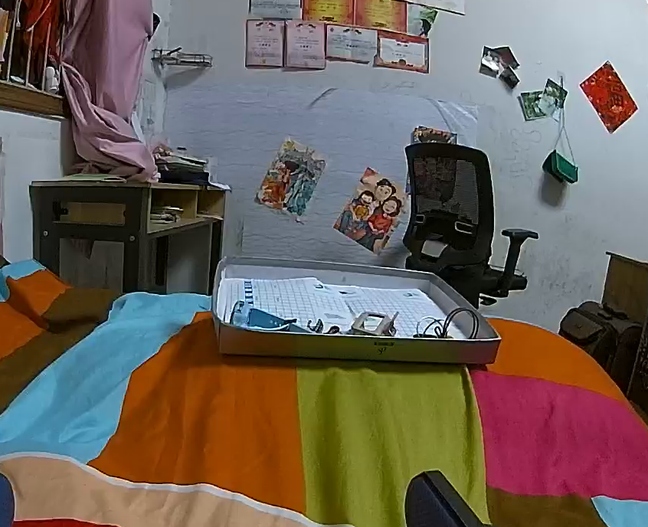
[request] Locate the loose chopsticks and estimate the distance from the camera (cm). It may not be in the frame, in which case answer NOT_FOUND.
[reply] NOT_FOUND
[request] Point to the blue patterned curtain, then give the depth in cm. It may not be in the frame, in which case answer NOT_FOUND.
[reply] NOT_FOUND
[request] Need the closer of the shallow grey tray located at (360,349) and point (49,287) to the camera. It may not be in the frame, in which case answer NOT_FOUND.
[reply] shallow grey tray located at (360,349)
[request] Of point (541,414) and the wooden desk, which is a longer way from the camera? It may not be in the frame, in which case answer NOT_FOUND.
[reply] wooden desk
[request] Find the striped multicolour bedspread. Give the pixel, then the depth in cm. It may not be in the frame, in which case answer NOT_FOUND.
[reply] (203,420), 41.8 centimeters
